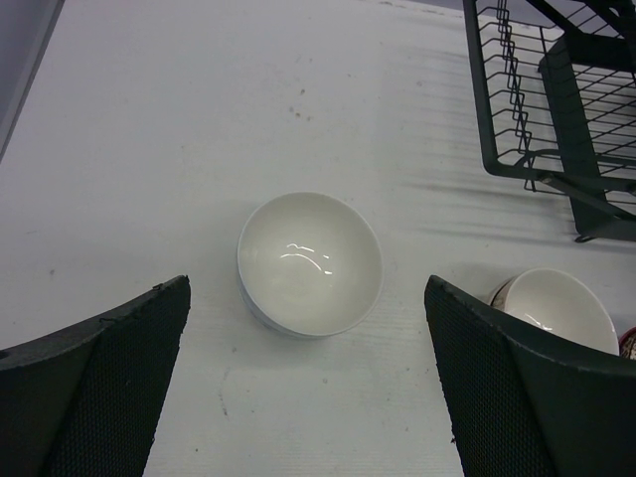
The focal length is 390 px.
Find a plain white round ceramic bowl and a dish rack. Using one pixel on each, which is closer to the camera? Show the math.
Plain white round ceramic bowl: pixel (549, 298), depth ~ 38.0 cm
Dish rack: pixel (555, 81), depth ~ 50.9 cm
Comparison: 38.0 < 50.9
Answer: plain white round ceramic bowl
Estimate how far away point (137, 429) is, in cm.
10.3
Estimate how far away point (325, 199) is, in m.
0.32
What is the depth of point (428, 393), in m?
0.39
